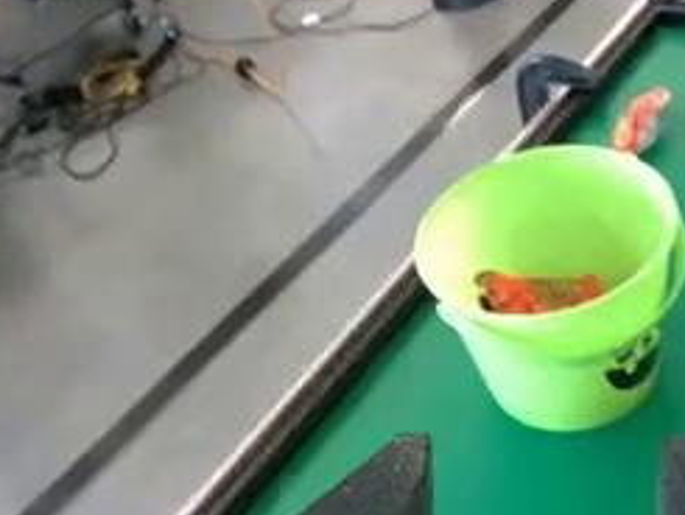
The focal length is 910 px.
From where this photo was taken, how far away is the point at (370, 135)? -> Depth: 8.2 feet.
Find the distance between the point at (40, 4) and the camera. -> Around 11.9 feet.
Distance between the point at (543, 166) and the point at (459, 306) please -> I'd say 0.4 feet.
